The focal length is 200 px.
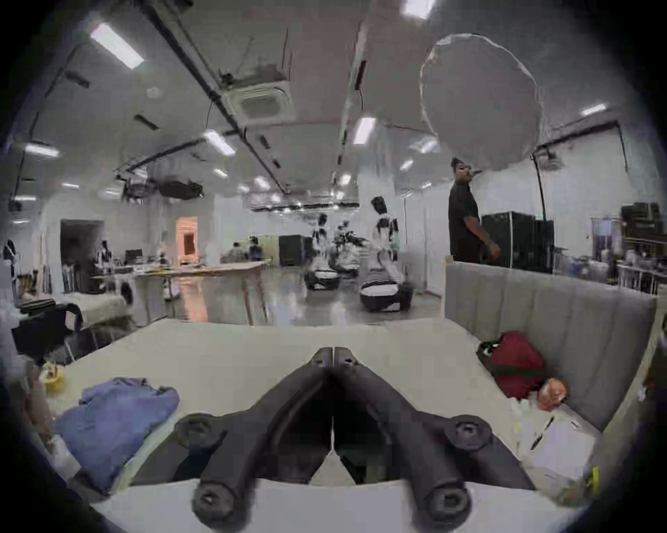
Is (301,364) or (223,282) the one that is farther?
(223,282)

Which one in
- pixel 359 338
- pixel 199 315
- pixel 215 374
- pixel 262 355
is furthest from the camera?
pixel 199 315

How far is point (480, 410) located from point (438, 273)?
282.8cm

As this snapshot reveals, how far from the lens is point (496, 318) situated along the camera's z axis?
0.61 m

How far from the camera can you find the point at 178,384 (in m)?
0.49

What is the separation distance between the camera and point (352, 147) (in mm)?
6770

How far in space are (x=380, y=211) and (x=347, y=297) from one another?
159.9cm

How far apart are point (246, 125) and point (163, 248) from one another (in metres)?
6.21

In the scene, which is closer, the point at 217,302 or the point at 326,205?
the point at 217,302

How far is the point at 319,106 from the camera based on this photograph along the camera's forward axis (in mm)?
4543

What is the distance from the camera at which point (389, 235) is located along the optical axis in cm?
241.8

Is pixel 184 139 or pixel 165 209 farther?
pixel 165 209

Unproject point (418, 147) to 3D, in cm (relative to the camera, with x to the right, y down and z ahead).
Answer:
(343.0, -483.3, 660.1)

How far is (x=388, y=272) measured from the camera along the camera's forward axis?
2.60 metres

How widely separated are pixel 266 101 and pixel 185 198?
574.9 cm

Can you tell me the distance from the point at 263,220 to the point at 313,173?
3.05 m

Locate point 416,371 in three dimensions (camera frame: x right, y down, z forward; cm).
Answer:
(29.9, 37.7, 60.6)

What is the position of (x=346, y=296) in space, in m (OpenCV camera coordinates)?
(0.223, 0.522, 3.473)

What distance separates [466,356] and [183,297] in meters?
4.92

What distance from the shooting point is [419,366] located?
633mm

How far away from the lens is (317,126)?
220.64 inches

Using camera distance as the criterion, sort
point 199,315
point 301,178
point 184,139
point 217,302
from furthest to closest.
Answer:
1. point 301,178
2. point 184,139
3. point 217,302
4. point 199,315

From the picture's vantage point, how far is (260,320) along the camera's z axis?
8.139 feet
